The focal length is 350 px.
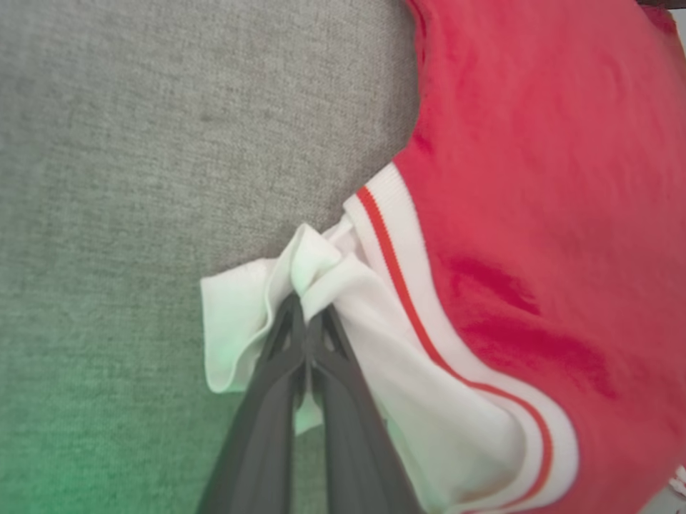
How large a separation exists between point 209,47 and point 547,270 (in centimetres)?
15.7

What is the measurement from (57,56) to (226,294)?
0.076m

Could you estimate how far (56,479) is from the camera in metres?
0.076

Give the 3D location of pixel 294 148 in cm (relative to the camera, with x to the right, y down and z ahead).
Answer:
(-1.5, -3.4, 10.7)

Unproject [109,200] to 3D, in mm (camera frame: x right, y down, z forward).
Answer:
(-60, -15, 85)

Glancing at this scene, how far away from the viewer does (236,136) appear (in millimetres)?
100

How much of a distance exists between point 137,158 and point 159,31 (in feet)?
0.128

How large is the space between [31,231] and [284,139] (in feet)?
0.233

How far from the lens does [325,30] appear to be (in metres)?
0.117

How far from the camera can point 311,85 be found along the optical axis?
112 millimetres

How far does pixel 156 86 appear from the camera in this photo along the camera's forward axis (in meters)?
0.091

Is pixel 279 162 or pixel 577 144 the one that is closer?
pixel 279 162

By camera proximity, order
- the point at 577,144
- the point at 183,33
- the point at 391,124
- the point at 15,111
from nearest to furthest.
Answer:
1. the point at 15,111
2. the point at 183,33
3. the point at 391,124
4. the point at 577,144

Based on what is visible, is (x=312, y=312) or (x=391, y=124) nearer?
(x=312, y=312)

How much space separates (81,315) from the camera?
0.081 meters

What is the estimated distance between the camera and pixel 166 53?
0.093 metres

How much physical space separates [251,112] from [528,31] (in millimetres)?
151

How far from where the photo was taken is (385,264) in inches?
4.39

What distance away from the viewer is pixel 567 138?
18.3 centimetres

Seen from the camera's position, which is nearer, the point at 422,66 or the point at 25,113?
the point at 25,113

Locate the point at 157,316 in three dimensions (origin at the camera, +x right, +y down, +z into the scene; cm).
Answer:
(-4.9, 1.6, 8.9)

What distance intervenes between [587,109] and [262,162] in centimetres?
18.9

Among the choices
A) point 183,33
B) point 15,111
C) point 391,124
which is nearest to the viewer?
point 15,111
